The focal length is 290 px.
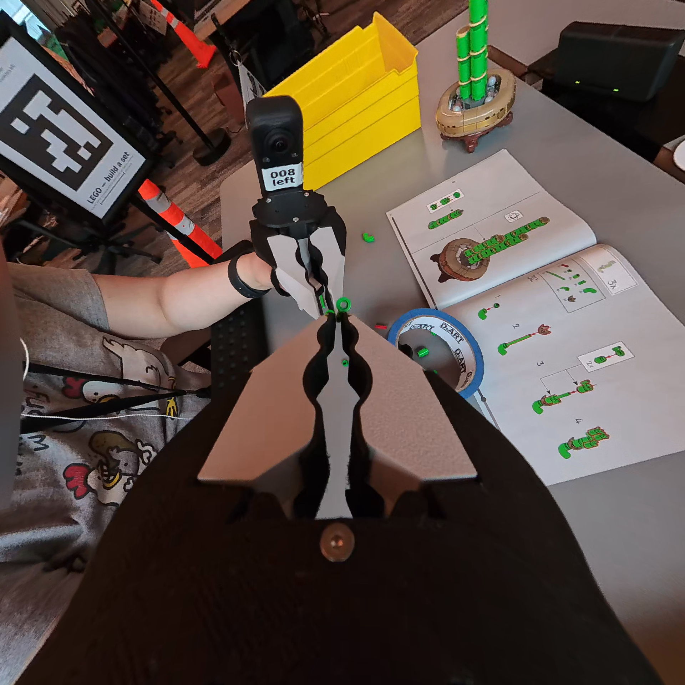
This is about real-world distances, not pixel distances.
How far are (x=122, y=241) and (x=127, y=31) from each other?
214.79 inches

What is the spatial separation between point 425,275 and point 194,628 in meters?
0.369

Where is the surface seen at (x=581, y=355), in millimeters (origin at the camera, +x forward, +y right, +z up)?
(265, 220, -12)

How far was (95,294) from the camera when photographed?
0.400m

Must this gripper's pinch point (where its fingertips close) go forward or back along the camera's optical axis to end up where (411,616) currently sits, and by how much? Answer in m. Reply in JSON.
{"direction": "back", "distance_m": 0.111}

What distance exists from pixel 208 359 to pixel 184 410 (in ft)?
0.953

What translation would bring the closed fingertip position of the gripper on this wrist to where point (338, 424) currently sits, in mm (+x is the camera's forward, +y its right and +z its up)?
(184, -3, -109)

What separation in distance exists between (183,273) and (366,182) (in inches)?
13.20

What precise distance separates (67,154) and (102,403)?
674 mm

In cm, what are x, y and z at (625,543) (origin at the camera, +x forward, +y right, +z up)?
(20.8, 20.5, -14.6)

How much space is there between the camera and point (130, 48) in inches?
76.71

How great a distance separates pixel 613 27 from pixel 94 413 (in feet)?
2.431

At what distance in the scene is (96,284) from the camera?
0.404 m

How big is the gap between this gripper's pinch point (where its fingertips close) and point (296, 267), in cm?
11.8

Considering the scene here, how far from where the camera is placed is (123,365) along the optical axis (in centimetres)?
41.1

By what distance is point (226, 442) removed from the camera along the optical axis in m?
0.073

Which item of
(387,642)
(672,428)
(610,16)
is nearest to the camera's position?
(387,642)

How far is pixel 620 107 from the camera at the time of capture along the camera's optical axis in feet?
1.138

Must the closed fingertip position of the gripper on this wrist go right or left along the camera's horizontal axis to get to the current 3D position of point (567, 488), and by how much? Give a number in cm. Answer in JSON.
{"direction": "right", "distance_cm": 18.4}

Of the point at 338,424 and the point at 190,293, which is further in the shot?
the point at 190,293

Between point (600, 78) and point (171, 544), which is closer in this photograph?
point (171, 544)

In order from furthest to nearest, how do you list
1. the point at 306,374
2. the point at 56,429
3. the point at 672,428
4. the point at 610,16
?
the point at 610,16 → the point at 56,429 → the point at 672,428 → the point at 306,374

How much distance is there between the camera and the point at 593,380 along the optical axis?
0.254 meters

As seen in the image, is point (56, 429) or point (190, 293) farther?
point (190, 293)

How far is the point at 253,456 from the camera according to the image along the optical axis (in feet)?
0.226

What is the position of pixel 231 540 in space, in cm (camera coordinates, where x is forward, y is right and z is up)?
(5.0, -1.9, -3.5)

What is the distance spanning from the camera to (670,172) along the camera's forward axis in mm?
303
